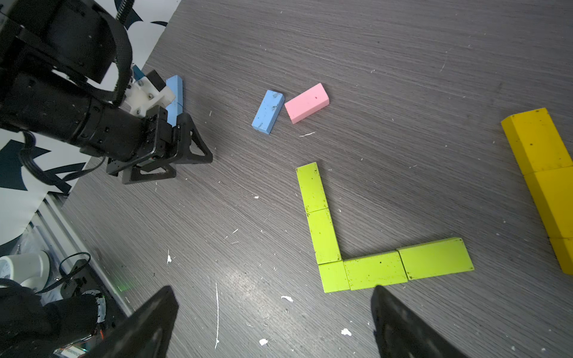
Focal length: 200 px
Input: Verify: width of the pink block at 313,100 > 2 centimeters?
A. No
B. Yes
Output: B
Input: From end to end, how long is the pink block at 313,100?
A. 13 centimeters
B. 9 centimeters
C. 6 centimeters
D. 18 centimeters
Output: C
Input: Distance of the light blue block at 273,100 from the lens?
A. 57 centimeters
B. 32 centimeters
Output: B
